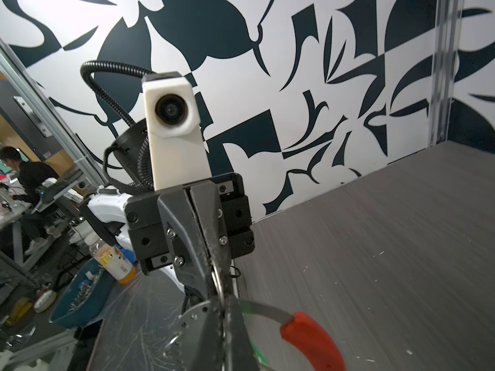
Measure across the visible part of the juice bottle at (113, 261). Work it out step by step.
Physical span ~ 19.9 cm
Edges: (87, 236), (132, 278)
Apparent span = sqrt((132 - 87)**2 + (278 - 236)**2) = 62 px
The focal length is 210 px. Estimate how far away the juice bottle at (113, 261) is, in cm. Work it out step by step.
Distance from the camera = focal length * physical span / apparent span = 210 * 19.9 / 62 = 67.4 cm
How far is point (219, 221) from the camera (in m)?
0.14
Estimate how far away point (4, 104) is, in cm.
50.6
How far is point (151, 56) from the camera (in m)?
0.52
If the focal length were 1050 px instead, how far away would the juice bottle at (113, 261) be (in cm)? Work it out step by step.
Distance from the camera = focal length * physical span / apparent span = 1050 * 19.9 / 62 = 337.0 cm
